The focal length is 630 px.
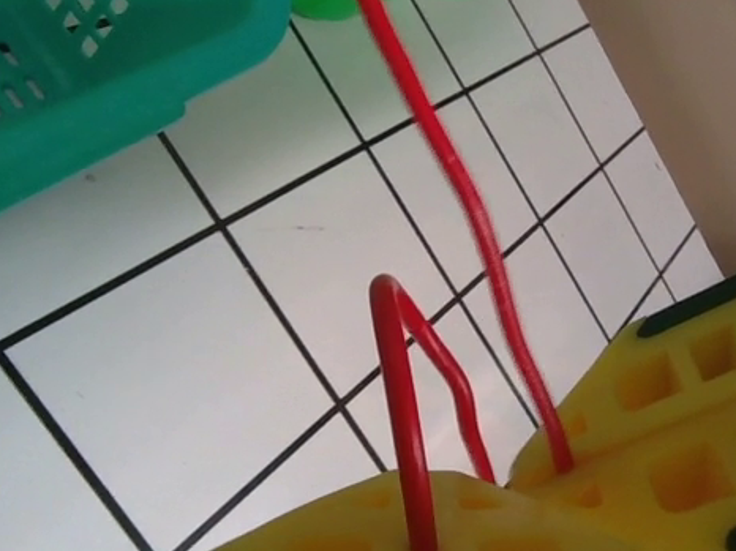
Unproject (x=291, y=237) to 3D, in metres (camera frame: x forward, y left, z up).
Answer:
(0.305, 0.036, 0.018)

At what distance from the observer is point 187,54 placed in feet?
0.586

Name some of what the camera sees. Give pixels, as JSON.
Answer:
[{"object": "red cable", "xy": [443, 160]}]

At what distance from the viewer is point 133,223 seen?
0.869 ft

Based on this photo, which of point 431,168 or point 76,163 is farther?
point 431,168

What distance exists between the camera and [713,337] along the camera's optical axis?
98 mm

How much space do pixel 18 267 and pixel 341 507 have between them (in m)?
0.204

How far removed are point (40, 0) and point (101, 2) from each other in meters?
0.033

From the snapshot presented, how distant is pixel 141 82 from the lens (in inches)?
6.63

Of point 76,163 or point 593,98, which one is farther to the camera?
point 593,98

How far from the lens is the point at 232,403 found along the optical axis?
0.884ft

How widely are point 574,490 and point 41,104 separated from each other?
0.246 metres

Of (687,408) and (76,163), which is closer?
(687,408)

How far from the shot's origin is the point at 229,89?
1.001ft

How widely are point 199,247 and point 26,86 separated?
90 mm

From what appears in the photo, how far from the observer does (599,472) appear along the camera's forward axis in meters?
0.091

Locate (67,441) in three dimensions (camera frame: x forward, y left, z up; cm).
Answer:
(23.3, 10.8, -6.0)

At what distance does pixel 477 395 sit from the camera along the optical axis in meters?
0.346
